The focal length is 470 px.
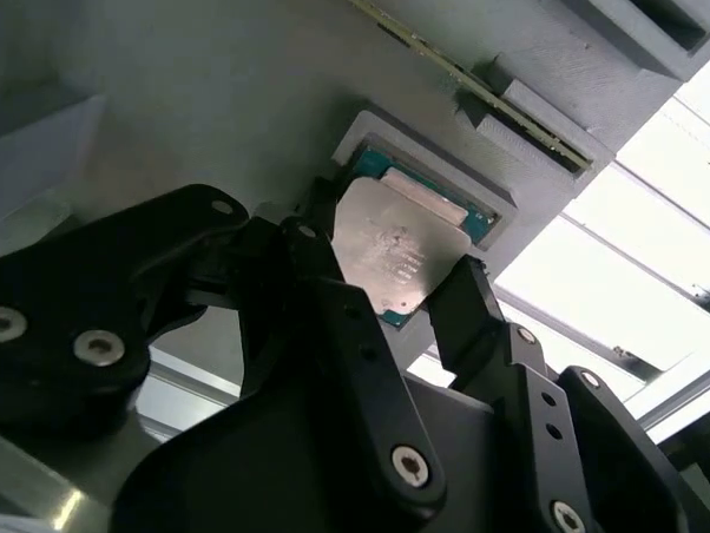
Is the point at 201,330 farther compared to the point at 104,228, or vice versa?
the point at 201,330

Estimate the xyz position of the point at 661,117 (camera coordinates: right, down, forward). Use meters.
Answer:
(0.096, -0.047, 0.143)

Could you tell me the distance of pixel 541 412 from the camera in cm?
8.6

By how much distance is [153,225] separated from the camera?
0.292 ft

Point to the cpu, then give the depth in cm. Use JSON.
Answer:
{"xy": [392, 247], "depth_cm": 14.4}

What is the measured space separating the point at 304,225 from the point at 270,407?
0.173 ft

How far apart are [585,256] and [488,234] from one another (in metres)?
0.05

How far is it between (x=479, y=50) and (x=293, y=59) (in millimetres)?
53

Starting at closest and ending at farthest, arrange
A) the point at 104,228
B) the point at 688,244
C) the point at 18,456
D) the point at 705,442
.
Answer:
1. the point at 18,456
2. the point at 104,228
3. the point at 688,244
4. the point at 705,442

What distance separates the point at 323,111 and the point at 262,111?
1.9cm

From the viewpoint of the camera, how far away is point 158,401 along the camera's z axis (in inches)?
8.87

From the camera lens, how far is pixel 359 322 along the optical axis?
0.277 ft

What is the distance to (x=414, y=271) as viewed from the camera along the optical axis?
0.488 ft

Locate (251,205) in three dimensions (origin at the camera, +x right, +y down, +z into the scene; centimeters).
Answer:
(-3.5, -2.1, 15.9)

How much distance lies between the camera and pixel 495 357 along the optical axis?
111 mm

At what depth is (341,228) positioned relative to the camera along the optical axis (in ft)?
0.46

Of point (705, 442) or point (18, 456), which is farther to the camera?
point (705, 442)

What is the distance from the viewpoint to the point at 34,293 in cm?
6.5
